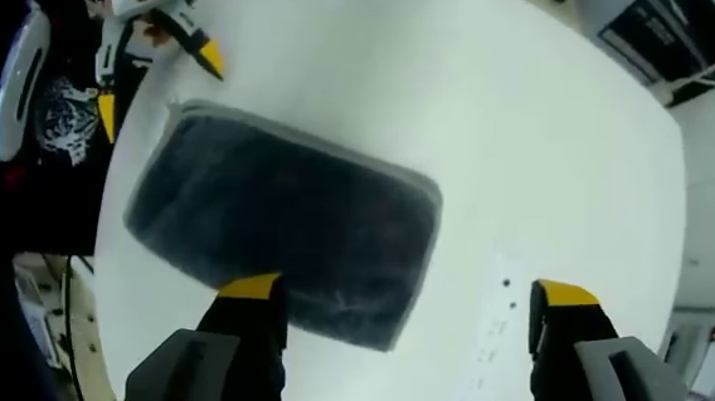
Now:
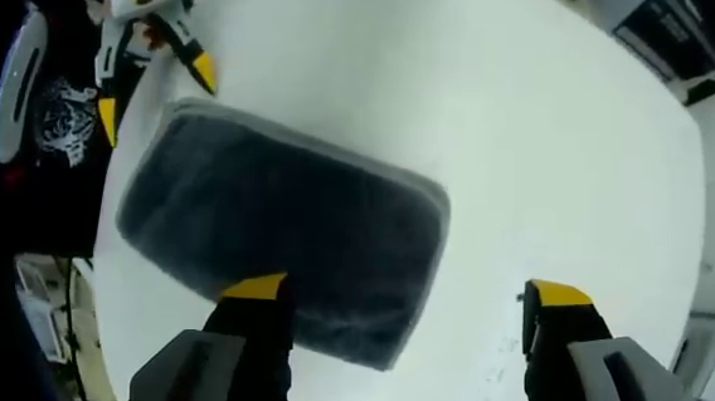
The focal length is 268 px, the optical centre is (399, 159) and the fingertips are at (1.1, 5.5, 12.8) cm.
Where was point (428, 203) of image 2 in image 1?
[422, 197]
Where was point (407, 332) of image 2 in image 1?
[405, 314]
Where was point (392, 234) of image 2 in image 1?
[389, 226]
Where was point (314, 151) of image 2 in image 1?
[318, 150]
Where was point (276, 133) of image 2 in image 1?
[284, 133]
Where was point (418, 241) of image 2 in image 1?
[413, 233]
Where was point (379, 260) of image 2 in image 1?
[378, 250]
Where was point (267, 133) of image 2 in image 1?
[276, 133]
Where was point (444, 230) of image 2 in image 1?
[438, 223]
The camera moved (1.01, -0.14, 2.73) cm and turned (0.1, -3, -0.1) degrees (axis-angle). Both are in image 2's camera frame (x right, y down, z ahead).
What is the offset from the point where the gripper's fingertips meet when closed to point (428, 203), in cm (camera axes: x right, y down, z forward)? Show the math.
In image 1: (422, 197)
Lens distortion: small
Without the rotation = (422, 197) rotated by (-0.1, 3, 0.1) degrees = (436, 198)
Shift in x = 436 - 428 = 8 px, too small to triangulate
Estimated depth: about 22.7 cm
Right of the camera = (x - centre x) * depth / focal length = (428 - 399) * 22.7 / 268 = 2.5 cm
Down from the camera = (y - centre y) * depth / focal length = (203 - 159) * 22.7 / 268 = 3.7 cm
From the fingertips = (right, down, depth) - fingertips = (2.5, 3.7, 22.7) - (1.1, 5.5, 12.8) = (1.4, -1.8, 9.9) cm
If I closed now, would that point be between the fingertips? no
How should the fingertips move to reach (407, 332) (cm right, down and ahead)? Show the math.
In image 1: (405, 314)
Lens distortion: too large to triangulate
Estimated depth: about 20.0 cm
Right of the camera: about 0.7 cm
Down from the camera: about 15.2 cm
From the fingertips = (right, down, depth) - fingertips = (0.7, 15.2, 20.0) - (1.1, 5.5, 12.8) = (-0.4, 9.7, 7.2) cm
If I closed now, would that point be between the fingertips? no
